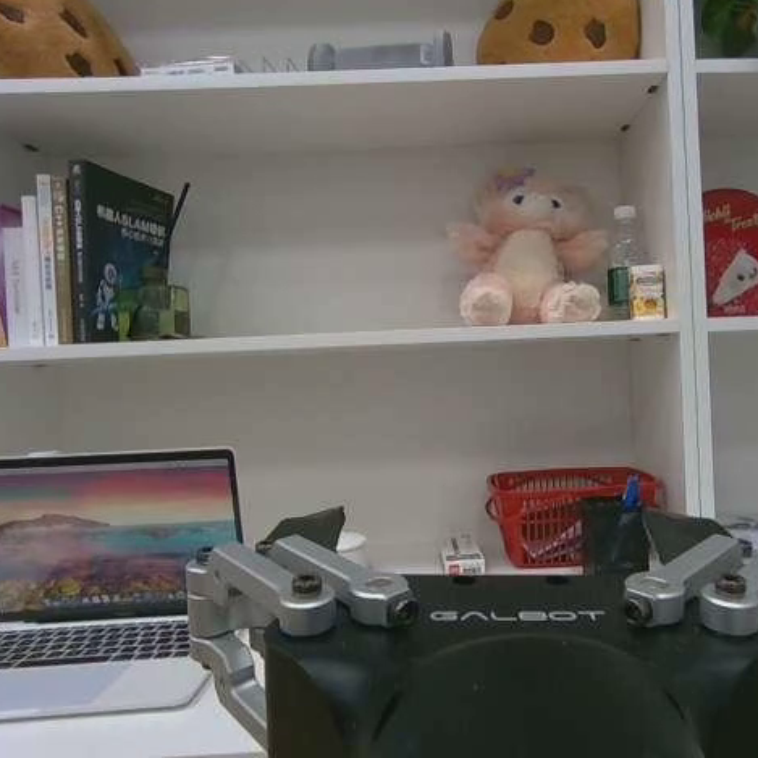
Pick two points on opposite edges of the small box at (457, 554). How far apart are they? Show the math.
Real span ~ 5.9 cm
Edge pixels: (442, 554), (482, 554)
Span in pixels = 482 - 442 = 40 px
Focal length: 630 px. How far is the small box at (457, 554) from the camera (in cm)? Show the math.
Depth = focal length * real span / span in pixels = 630 * 5.9 / 40 = 92.9 cm
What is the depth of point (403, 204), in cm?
106.3
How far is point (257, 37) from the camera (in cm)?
105.3
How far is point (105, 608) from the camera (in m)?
0.75
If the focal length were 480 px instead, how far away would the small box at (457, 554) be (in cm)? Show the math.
Depth = focal length * real span / span in pixels = 480 * 5.9 / 40 = 70.8 cm
